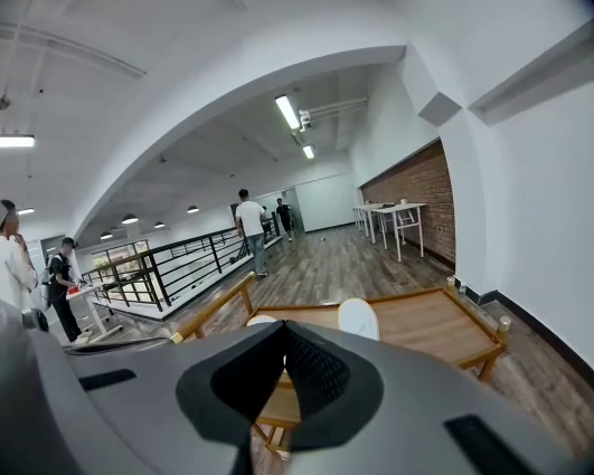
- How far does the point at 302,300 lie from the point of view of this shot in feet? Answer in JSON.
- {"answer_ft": 6.2}
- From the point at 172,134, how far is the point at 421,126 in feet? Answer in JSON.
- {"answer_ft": 8.7}
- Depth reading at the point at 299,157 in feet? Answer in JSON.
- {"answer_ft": 17.3}
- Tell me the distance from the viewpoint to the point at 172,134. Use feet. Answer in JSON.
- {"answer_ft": 4.5}
